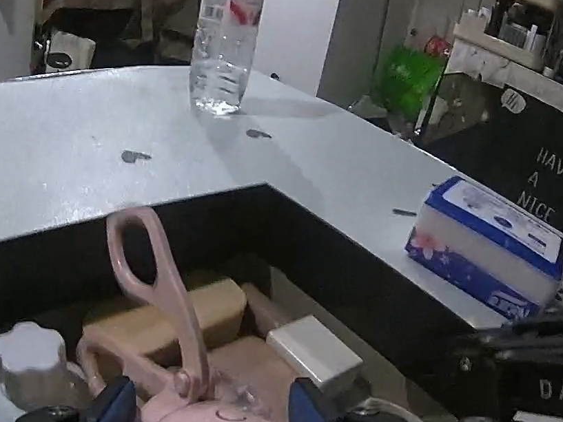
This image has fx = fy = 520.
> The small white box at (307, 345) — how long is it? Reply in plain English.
Around 4.3 cm long.
